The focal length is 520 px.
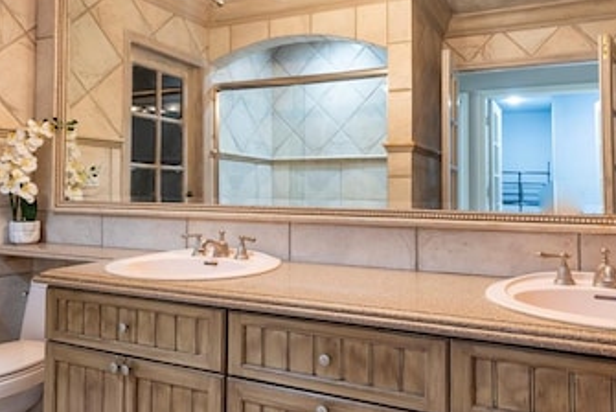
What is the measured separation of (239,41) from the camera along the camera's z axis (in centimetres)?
219

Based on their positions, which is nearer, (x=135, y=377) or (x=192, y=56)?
(x=135, y=377)

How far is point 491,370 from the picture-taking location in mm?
1127

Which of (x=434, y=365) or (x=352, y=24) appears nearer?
(x=434, y=365)

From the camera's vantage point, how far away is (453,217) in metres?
1.74

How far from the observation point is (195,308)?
1.49 m

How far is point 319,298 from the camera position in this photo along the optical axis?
4.42 feet

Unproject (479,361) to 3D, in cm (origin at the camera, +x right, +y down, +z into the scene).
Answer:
(38, 35, 114)

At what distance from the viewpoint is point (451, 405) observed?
1.16 meters

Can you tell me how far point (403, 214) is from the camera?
1835 mm

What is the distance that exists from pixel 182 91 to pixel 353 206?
3.18 ft

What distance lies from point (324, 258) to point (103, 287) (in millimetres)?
777

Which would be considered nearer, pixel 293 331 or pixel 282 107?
pixel 293 331

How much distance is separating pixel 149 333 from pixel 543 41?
59.7 inches

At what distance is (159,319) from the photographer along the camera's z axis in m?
1.55

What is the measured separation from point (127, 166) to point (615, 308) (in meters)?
2.05

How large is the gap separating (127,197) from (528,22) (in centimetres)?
182

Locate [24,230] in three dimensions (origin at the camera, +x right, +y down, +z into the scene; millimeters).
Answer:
(-1338, 120, 2548)

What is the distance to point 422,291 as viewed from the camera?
1.43 m

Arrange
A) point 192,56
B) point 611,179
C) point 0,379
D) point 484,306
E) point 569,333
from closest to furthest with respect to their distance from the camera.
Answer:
1. point 569,333
2. point 484,306
3. point 611,179
4. point 0,379
5. point 192,56

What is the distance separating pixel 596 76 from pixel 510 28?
12.3 inches

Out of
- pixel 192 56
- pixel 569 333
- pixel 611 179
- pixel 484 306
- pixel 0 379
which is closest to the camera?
pixel 569 333

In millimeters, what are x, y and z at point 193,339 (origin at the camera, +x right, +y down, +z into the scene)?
(-319, 379, 1487)
